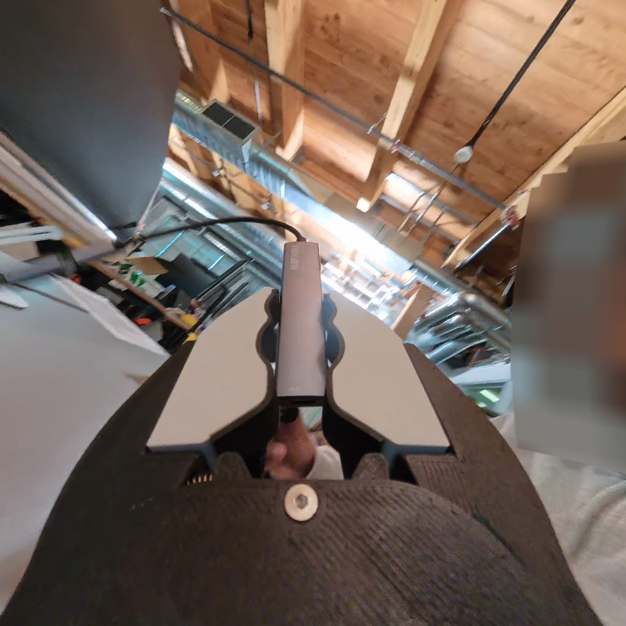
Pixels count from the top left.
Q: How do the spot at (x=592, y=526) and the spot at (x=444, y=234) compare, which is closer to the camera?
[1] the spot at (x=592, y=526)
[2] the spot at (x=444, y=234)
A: 1
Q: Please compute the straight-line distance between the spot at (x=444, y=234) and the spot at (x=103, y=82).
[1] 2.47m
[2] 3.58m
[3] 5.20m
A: 2
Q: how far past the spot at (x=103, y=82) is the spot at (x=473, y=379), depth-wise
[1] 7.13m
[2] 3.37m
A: 2
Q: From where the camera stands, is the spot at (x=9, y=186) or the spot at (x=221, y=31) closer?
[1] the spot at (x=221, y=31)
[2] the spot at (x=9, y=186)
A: 2
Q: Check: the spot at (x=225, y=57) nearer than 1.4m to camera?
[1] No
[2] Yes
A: 1
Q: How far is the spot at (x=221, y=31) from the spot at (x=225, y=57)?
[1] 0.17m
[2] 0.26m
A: 2
